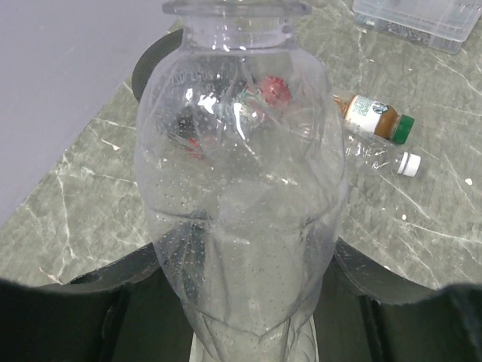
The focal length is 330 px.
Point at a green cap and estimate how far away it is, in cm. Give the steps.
Location: (407, 121)
Endpoints: (397, 143), (408, 116)
Size in pixels = √((408 - 397)² + (143 - 116)²) = 29 px
Physical size ≈ 4.1 cm
Distance = focal length · physical size / size in pixels = 330 · 4.1 / 29 = 46.7 cm
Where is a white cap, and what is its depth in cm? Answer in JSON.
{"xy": [411, 160], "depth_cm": 43.3}
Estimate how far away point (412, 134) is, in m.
0.497
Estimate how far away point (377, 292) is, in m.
0.068
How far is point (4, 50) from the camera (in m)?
0.460
